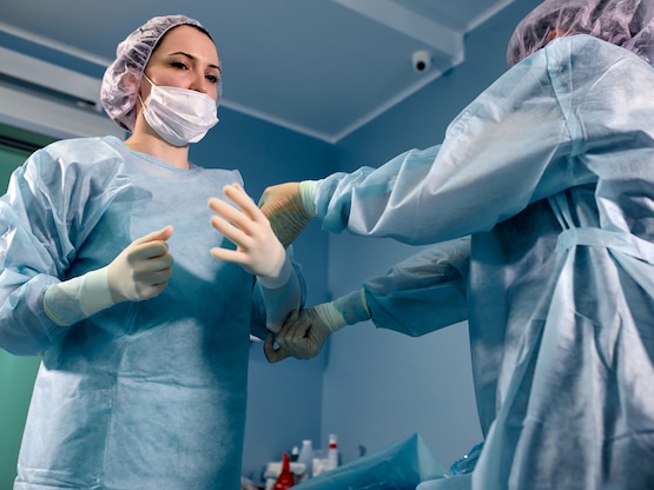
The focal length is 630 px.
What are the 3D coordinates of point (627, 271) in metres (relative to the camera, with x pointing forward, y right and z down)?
(0.79, 0.38, 0.03)

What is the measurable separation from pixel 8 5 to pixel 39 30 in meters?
0.15

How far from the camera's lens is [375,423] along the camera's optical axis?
2464mm

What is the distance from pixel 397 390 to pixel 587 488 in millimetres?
1729

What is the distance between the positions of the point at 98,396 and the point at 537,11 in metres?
1.04

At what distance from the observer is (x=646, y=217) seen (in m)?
0.85

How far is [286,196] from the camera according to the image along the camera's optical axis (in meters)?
1.22

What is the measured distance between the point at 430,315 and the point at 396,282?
0.10 metres

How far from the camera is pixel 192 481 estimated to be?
103 cm

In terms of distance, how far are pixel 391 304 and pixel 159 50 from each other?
735 mm

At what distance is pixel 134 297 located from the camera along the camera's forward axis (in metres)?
0.98

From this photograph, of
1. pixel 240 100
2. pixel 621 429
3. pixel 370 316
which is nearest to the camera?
pixel 621 429

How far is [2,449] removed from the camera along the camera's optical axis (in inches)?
123

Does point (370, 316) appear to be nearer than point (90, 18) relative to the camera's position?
Yes

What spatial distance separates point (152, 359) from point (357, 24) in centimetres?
172

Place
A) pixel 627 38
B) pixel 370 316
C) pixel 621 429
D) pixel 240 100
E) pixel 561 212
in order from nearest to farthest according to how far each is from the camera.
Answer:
pixel 621 429, pixel 561 212, pixel 627 38, pixel 370 316, pixel 240 100

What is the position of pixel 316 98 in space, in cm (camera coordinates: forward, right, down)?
(285, -5, -67)

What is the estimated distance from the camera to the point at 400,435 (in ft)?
7.62

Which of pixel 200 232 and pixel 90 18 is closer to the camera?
pixel 200 232

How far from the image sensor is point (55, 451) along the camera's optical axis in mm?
974

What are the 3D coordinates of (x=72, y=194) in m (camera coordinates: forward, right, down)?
(1.10, -0.45, -0.09)

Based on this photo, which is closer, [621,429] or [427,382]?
[621,429]

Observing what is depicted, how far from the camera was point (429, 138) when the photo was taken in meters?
2.53
